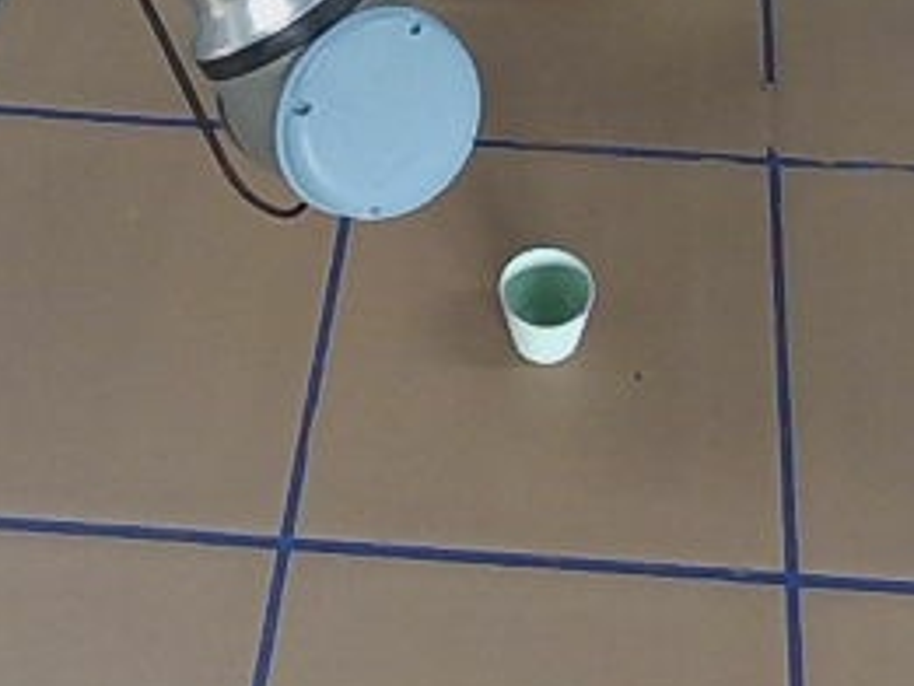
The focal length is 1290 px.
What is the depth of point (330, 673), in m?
0.970
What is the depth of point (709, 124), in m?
1.265
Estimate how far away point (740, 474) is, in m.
1.059
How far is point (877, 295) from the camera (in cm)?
115.3
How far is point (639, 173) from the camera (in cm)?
122.7
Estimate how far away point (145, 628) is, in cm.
98.5
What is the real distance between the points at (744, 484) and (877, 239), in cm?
27.7
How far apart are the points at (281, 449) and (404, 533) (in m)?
0.127
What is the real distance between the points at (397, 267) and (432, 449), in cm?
18.0
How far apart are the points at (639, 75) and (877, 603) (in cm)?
55.1
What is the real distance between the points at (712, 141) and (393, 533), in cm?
48.3
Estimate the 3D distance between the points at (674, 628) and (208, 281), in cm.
50.2
